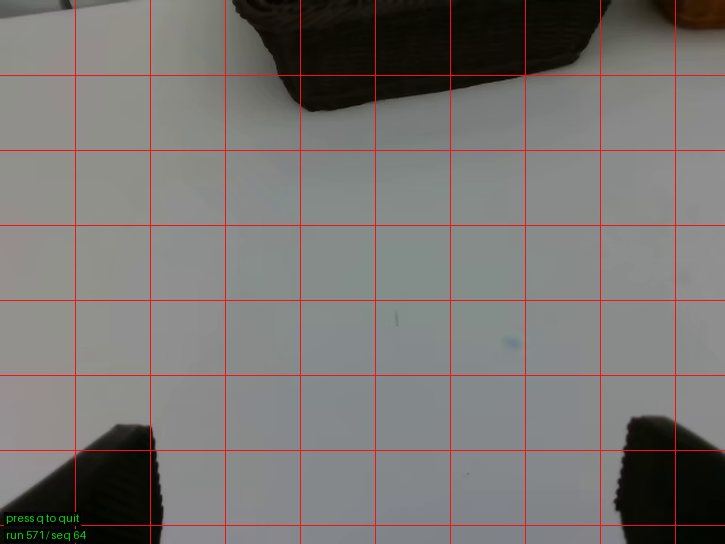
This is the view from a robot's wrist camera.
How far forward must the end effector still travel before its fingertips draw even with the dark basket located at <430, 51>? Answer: 43.7 cm.
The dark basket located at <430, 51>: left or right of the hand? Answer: Right.
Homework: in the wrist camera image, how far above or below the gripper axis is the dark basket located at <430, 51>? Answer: 2.8 cm up.
